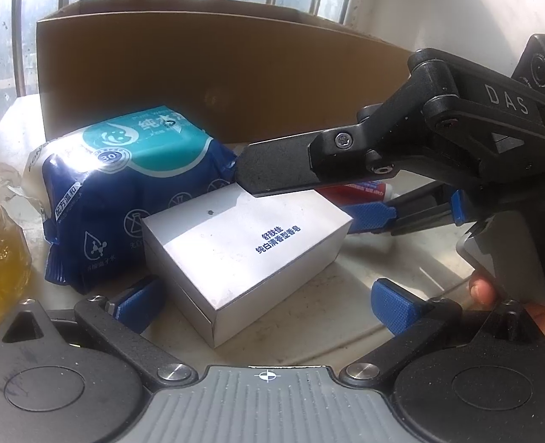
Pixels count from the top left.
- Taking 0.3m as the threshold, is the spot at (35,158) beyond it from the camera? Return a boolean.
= False
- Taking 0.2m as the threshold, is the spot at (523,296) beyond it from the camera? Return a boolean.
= False
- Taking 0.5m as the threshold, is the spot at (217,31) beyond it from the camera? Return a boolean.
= False
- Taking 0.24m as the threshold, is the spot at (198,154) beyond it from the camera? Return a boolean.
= False
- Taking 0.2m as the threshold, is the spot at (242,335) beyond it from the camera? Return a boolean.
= False
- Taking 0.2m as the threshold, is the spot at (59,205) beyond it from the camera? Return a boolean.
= False
